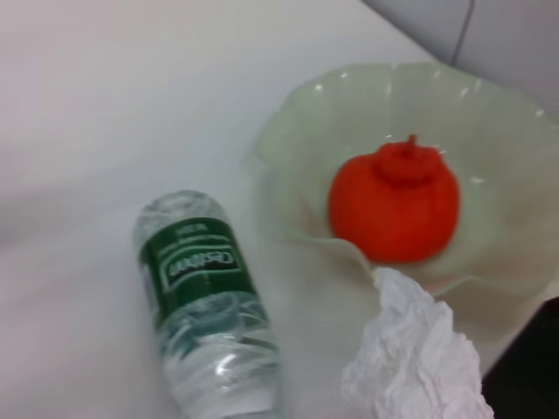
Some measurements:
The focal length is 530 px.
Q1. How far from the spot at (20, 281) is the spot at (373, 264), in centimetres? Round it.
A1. approx 23 centimetres

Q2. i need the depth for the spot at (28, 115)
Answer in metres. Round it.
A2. Roughly 0.45 metres from the viewpoint.

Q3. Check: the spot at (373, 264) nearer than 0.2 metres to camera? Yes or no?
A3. No.

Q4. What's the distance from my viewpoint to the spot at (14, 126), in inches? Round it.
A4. Looks like 17 inches.

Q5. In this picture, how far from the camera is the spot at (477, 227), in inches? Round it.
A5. Maybe 15 inches.

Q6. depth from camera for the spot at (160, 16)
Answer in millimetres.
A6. Estimated at 563 millimetres.

